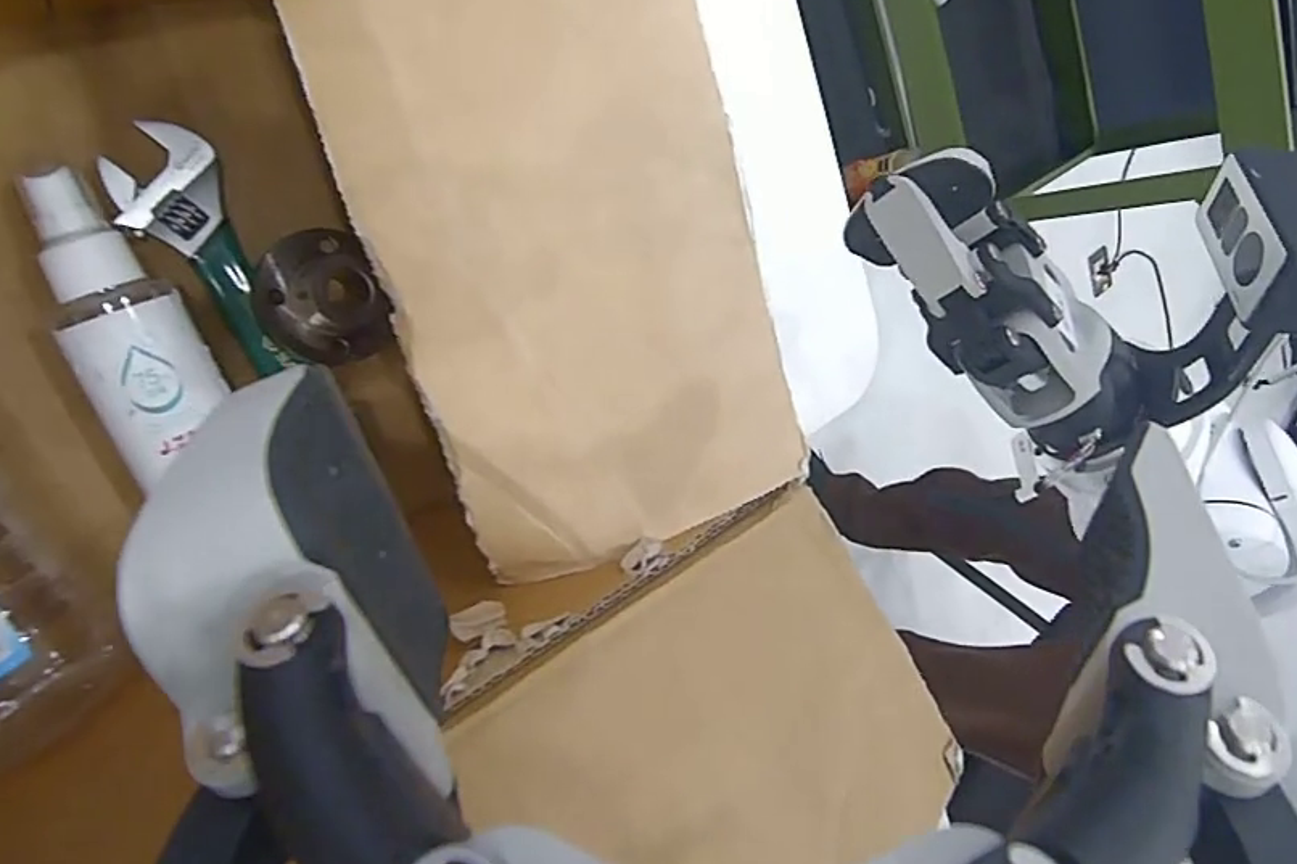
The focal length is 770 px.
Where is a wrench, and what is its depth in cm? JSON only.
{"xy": [174, 189], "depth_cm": 27.8}
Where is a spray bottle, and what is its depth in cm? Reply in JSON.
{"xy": [126, 338], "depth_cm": 24.8}
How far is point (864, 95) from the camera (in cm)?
124.2
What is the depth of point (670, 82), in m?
0.247
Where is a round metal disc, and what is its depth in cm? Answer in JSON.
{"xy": [316, 292], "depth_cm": 30.2}
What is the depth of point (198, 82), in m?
0.285
